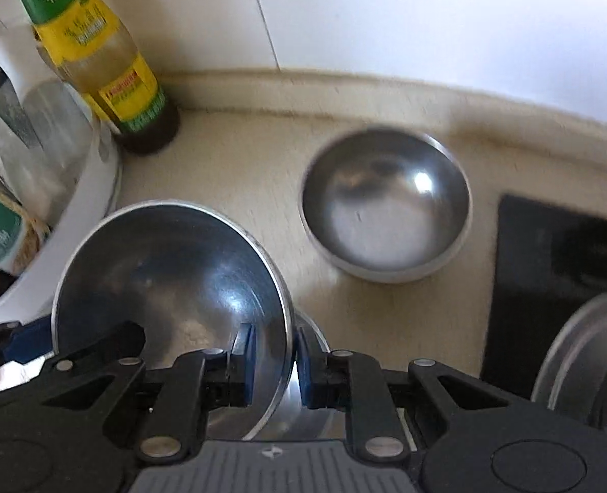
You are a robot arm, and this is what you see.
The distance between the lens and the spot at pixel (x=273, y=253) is 30 cm.
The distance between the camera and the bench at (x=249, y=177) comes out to 33 cm.
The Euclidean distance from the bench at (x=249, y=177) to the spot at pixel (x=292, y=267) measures 10 cm.
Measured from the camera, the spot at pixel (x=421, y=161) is 25 cm away.
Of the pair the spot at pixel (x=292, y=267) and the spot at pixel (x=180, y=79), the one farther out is the spot at pixel (x=180, y=79).
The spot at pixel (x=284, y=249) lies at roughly 30 cm from the camera.
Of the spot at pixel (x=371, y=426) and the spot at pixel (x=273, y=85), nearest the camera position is the spot at pixel (x=371, y=426).
